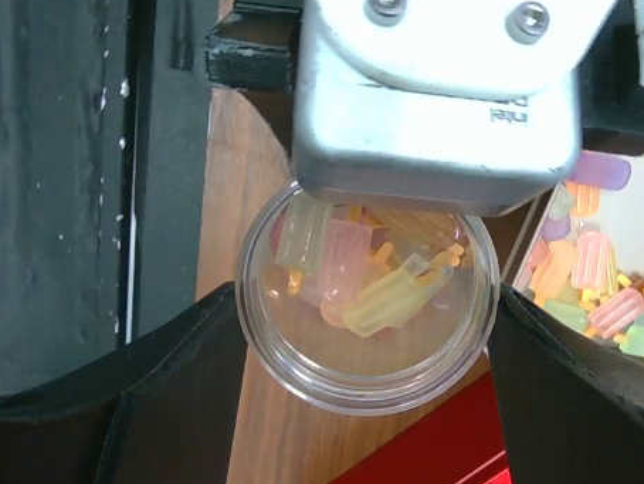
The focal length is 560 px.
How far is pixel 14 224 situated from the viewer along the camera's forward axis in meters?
0.260

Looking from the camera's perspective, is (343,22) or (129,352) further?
(129,352)

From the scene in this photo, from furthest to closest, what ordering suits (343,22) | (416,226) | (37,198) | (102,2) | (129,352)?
(37,198) > (102,2) > (416,226) > (129,352) > (343,22)

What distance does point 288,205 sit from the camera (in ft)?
0.507

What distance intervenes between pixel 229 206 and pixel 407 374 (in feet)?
0.448

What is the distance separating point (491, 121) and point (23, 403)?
71 mm

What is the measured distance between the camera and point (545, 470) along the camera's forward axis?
0.323ft

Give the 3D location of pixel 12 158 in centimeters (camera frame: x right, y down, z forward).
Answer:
(-13.2, -3.6, 24.8)

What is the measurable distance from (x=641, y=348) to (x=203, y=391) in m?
0.247

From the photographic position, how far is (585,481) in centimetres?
8.0

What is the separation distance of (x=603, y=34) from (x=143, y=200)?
0.237 metres

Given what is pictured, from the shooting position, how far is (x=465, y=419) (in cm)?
27.5

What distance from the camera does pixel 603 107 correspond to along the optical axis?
0.075 metres

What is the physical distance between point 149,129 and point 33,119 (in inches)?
1.82

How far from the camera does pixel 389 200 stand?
0.305ft

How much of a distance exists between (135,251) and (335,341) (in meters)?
0.166

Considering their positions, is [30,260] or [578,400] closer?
[578,400]

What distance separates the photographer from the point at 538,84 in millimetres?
71

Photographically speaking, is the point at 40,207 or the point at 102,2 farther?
the point at 40,207

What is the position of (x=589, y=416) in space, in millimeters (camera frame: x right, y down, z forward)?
(39, 26, 78)

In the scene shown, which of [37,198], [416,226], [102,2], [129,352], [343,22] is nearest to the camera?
[343,22]

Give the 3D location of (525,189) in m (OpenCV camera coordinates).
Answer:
(0.029, -0.007, 0.077)

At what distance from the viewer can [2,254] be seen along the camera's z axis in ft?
0.868
